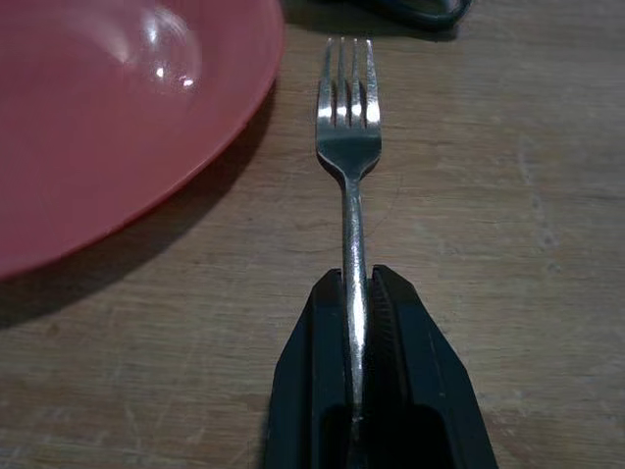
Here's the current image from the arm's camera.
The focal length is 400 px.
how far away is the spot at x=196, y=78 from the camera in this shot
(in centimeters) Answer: 13.5
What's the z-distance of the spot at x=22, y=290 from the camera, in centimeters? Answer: 10.3
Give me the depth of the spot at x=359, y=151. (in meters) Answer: 0.129
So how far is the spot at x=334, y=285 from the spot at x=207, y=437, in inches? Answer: 1.7
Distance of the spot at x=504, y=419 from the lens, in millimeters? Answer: 95
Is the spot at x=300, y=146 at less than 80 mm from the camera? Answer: no
